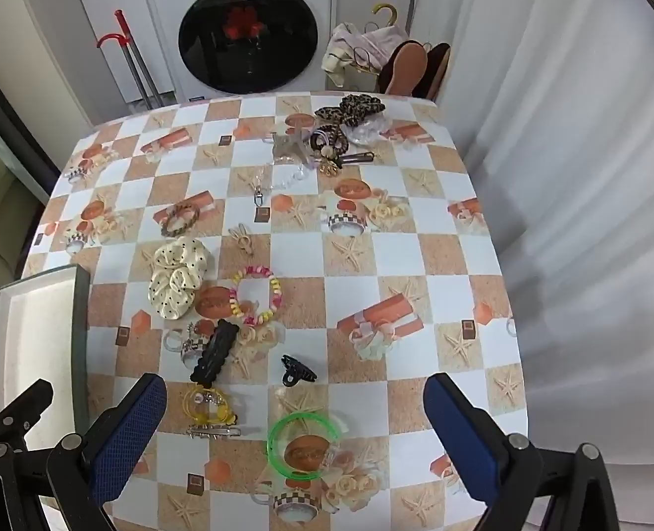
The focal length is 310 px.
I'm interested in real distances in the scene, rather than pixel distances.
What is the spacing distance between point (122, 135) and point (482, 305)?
70.5 centimetres

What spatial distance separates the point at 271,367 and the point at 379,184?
0.990ft

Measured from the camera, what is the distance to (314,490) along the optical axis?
0.261 m

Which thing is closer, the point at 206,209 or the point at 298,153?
the point at 206,209

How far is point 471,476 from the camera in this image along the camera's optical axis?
0.065m

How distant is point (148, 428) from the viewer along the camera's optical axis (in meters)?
0.080

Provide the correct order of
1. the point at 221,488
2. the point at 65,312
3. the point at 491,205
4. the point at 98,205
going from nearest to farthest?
the point at 221,488 → the point at 65,312 → the point at 98,205 → the point at 491,205

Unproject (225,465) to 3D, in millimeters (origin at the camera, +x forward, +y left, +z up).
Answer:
(265, 105, -216)

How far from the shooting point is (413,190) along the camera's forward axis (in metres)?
0.448

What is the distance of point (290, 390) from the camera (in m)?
0.311

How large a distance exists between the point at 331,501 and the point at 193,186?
18.24 inches

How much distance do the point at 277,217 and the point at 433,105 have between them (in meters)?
0.434

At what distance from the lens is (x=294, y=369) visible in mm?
306

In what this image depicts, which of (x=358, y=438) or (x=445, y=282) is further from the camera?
(x=445, y=282)

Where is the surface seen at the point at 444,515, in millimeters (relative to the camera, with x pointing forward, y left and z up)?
(244, -148, -281)

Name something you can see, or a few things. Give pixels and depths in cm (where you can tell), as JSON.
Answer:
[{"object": "green bangle", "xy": [299, 445]}, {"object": "cream dotted scrunchie", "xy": [177, 279], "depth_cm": 32.0}, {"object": "candy-colored bead bracelet", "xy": [258, 301]}, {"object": "checked table", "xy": [401, 259], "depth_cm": 39.3}]

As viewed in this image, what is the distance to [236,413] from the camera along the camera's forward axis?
0.293 m

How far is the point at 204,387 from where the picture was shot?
295 millimetres
